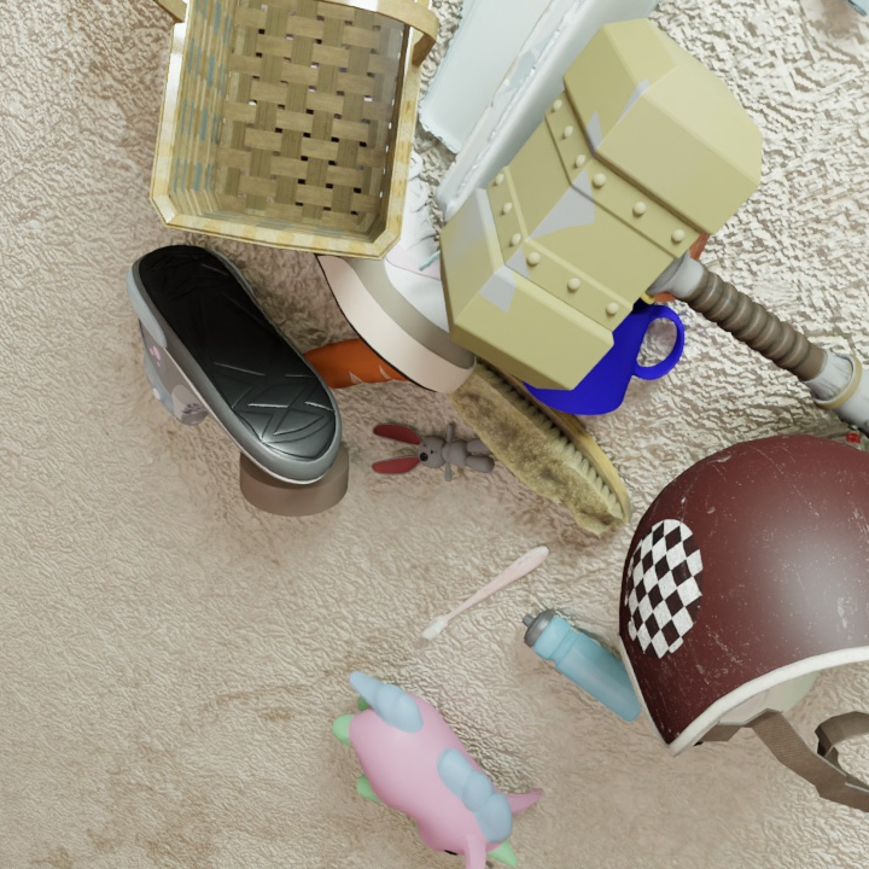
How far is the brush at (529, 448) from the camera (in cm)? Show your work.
Edges: (467, 379), (628, 521)
Actual span across the view ≈ 17.1 cm
Apparent span = sqrt((628 - 467)^2 + (521 - 379)^2) = 215 px
Focal length ≈ 1110 px
Distance = focal length * actual span / apparent span = 1110 * 17.1 / 215 = 88.3 cm
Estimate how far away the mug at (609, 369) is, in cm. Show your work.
Edges: (553, 409), (679, 317)
Actual span across the view ≈ 11.2 cm
Apparent span = sqrt((679 - 553)^2 + (409 - 317)^2) = 156 px
Distance = focal length * actual span / apparent span = 1110 * 11.2 / 156 = 79.7 cm
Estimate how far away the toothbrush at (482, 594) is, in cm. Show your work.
Edges: (421, 636), (548, 547)
Actual span across the view ≈ 14.1 cm
Apparent span = sqrt((548 - 421)^2 + (636 - 547)^2) = 155 px
Distance = focal length * actual span / apparent span = 1110 * 14.1 / 155 = 101.0 cm
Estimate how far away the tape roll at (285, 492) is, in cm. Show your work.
Edges: (240, 488), (348, 478)
Actual span across the view ≈ 9.6 cm
Apparent span = sqrt((348 - 240)^2 + (488 - 478)^2) = 108 px
Distance = focal length * actual span / apparent span = 1110 * 9.6 / 108 = 98.7 cm
